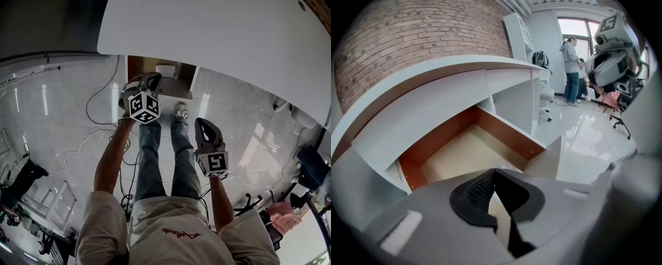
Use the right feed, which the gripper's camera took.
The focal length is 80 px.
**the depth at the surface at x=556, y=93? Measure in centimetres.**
approximately 174.1 cm

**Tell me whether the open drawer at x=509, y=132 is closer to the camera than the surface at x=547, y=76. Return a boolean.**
true

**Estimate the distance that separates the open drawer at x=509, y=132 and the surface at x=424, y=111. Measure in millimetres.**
approximately 216 mm

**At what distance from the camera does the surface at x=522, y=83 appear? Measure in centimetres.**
approximately 58.4 cm

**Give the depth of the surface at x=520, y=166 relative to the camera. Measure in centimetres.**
approximately 24.3 cm

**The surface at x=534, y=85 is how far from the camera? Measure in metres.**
approximately 0.734 m

